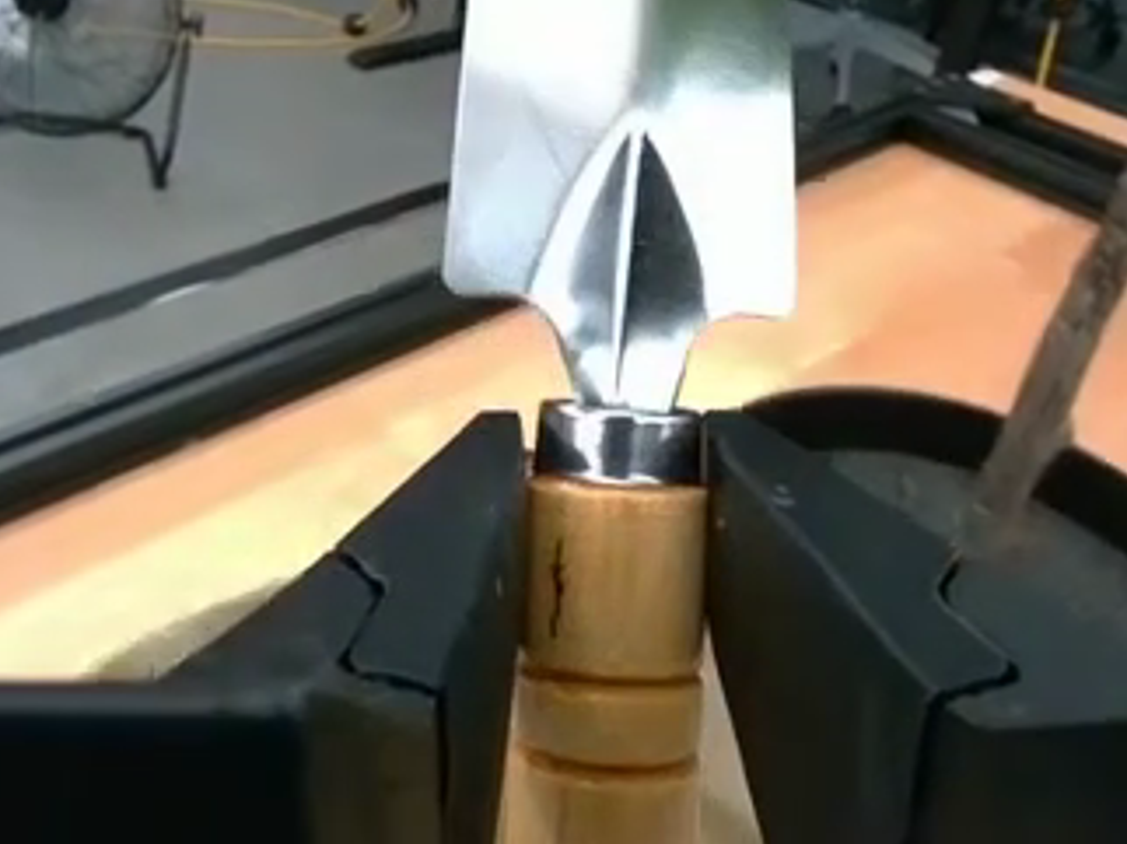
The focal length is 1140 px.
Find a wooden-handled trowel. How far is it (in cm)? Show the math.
Location: (624, 71)
Opposite edges: (446, 271), (792, 271)
Apparent size = 792 - 446 = 346 px
Real size ≈ 3.3 cm
Depth = focal length · real size / apparent size = 1140 · 3.3 / 346 = 10.9 cm
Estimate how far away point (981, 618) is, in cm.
6.6
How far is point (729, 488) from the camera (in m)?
0.093
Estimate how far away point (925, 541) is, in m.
0.077
